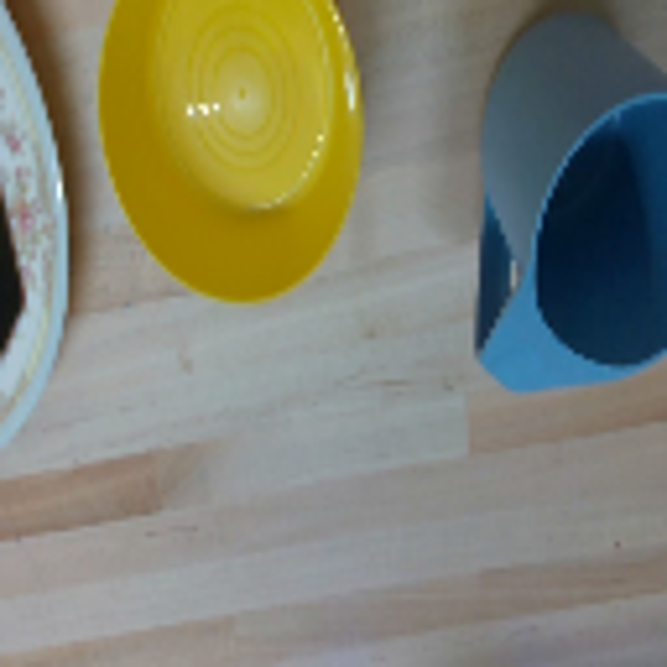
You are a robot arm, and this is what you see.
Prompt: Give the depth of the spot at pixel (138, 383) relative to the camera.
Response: 38.5 cm.

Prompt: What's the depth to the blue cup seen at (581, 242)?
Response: 32.7 cm.

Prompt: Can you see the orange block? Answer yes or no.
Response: No.

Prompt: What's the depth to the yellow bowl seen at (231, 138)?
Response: 34.3 cm.

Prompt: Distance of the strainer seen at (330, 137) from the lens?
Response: Not found.

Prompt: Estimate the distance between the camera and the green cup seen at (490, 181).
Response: No green cup visible.

